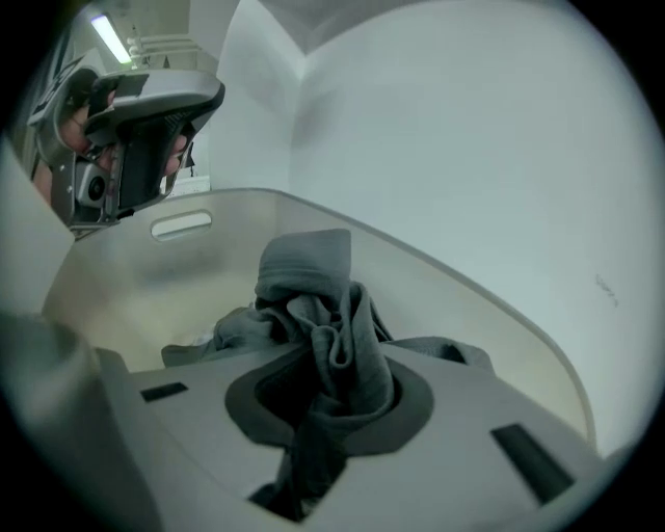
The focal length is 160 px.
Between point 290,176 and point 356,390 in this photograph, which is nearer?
point 356,390

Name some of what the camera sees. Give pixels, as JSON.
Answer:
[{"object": "basket", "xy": [144, 283]}]

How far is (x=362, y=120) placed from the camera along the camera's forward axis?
189 millimetres

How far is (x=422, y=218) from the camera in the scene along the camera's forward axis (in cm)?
18.8

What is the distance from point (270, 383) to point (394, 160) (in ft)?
0.859

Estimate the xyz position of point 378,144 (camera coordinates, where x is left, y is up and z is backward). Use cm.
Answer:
(-6.5, 17.3, -18.9)

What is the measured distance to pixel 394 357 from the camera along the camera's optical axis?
0.248 ft

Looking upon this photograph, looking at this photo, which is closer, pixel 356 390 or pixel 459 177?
pixel 356 390

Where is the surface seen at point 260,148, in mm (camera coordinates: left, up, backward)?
(172, 274, -299)

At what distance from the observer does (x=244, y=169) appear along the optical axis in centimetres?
30.5

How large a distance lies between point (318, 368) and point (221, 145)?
1.391 feet

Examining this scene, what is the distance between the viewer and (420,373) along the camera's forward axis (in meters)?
0.061

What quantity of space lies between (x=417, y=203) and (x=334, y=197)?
156mm

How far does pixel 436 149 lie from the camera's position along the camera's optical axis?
0.144 meters

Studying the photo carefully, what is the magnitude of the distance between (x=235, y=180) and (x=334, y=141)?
0.782 feet

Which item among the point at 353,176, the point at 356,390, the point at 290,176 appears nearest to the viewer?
the point at 356,390

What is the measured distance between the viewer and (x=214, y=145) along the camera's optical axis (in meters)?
0.236

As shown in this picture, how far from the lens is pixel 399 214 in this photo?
0.685 ft
